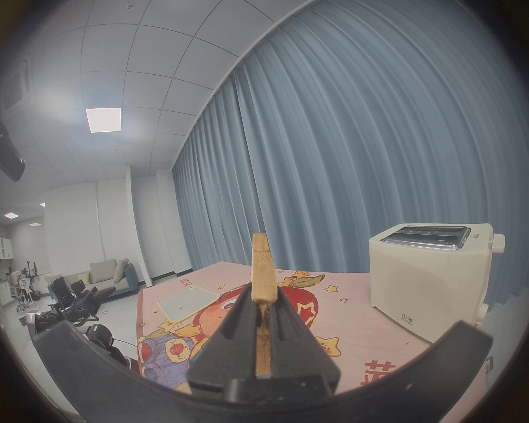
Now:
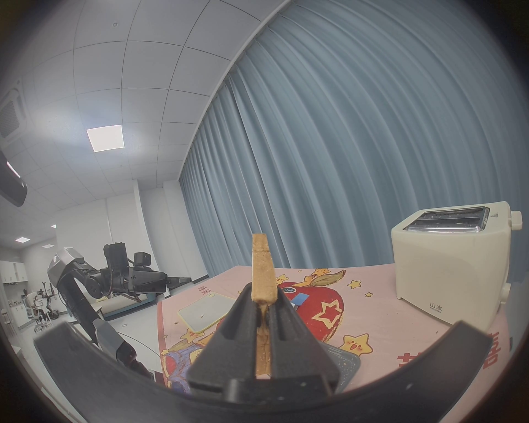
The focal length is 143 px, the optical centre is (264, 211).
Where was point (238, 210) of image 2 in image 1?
[228, 206]
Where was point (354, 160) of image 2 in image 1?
[346, 169]
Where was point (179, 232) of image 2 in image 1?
[167, 222]
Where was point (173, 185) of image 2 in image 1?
[166, 175]
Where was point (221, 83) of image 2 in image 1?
[225, 78]
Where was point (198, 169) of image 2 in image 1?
[192, 161]
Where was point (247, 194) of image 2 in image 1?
[239, 191]
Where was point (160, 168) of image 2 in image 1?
[154, 156]
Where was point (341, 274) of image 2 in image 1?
[320, 278]
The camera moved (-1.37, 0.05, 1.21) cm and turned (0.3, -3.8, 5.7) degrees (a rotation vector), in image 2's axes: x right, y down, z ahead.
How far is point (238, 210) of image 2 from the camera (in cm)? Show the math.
In image 1: (228, 206)
Lens distortion: small
With the camera's turn undone = (228, 206) rotated by (-0.3, 3.8, -5.7) degrees = (238, 210)
Disparity in x = 238 − 238 = 0 px, too small to triangulate
Depth by eye ≈ 173.4 cm
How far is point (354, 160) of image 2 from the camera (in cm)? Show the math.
In image 1: (346, 169)
Lens distortion: too large to triangulate
Depth by eye ≈ 74.3 cm
